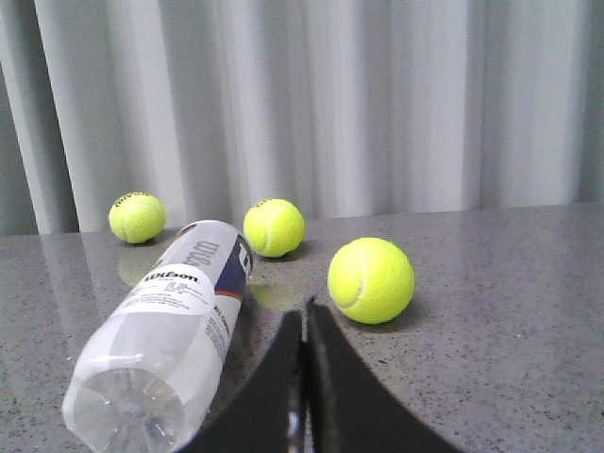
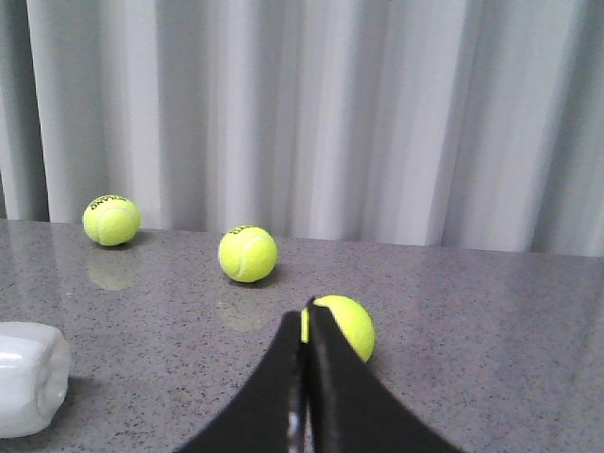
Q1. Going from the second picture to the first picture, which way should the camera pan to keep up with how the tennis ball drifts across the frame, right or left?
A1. Right

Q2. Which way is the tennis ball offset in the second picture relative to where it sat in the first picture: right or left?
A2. Left

